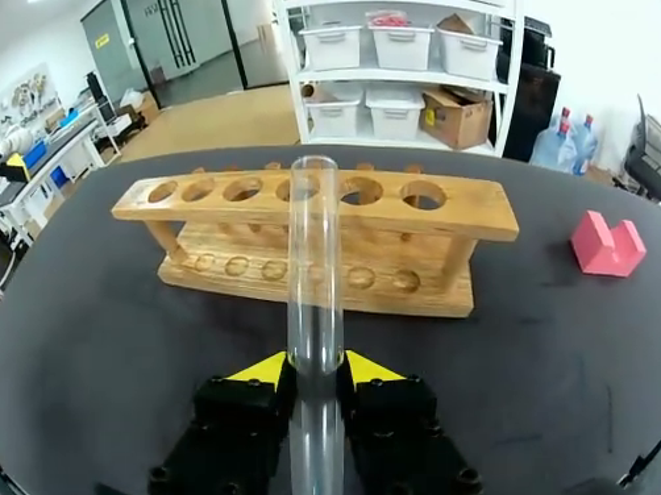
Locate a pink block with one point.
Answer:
(607, 244)

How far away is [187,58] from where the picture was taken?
8.511ft

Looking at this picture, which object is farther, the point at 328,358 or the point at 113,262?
the point at 113,262

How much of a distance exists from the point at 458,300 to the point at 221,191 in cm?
15.3

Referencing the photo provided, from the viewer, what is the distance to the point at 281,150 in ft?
1.056

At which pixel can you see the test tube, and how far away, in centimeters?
[317, 341], 9.3 centimeters

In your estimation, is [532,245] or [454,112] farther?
[454,112]

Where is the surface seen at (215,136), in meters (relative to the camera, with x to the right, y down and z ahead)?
(-0.997, -0.977, 2.145)

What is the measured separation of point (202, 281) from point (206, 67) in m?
3.717

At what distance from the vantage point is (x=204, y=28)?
90.09 inches

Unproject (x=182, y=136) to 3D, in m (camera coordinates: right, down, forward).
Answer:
(-1.438, -1.098, 2.291)

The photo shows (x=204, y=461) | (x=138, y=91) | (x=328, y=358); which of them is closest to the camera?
(x=204, y=461)

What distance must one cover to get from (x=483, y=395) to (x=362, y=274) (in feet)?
0.368

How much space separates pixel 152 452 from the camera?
0.385 ft

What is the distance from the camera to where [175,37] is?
2330 mm

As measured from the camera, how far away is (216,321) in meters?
0.182

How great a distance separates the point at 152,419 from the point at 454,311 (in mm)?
216

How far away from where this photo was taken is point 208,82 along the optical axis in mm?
2869

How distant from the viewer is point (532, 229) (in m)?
0.209
